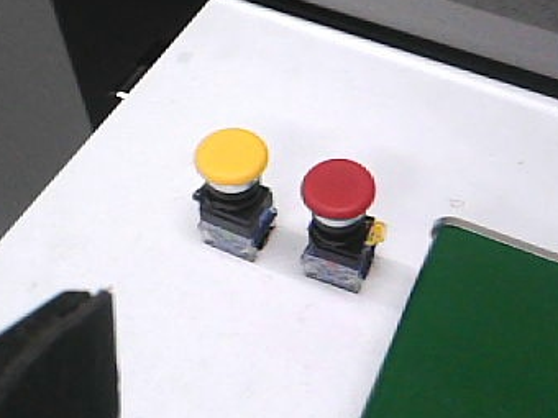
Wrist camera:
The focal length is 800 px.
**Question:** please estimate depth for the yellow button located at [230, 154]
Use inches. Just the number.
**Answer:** 16.4

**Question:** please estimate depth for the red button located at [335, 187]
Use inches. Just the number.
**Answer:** 16.0

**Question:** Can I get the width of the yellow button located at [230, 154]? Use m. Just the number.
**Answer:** 0.037

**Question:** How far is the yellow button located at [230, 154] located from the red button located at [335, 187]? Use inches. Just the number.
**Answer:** 2.3

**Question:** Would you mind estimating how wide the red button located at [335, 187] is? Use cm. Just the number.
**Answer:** 3.6

